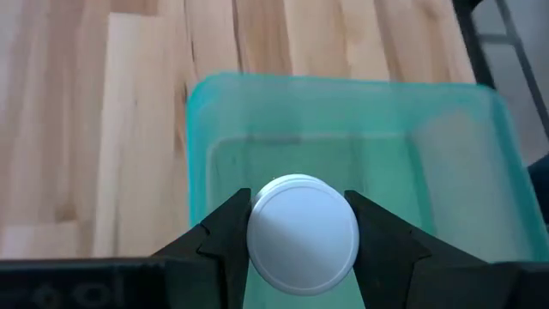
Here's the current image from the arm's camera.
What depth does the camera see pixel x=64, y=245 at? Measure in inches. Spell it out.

Six inches

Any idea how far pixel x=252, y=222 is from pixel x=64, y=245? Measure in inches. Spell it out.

Five inches

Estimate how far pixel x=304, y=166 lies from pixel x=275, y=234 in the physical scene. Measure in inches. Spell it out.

Five inches

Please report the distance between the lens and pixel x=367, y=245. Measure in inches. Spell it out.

Three inches

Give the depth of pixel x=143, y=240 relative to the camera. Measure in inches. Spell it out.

Six inches

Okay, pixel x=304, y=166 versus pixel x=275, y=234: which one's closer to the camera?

Pixel x=275, y=234

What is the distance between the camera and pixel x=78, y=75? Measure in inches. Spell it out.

Seven inches

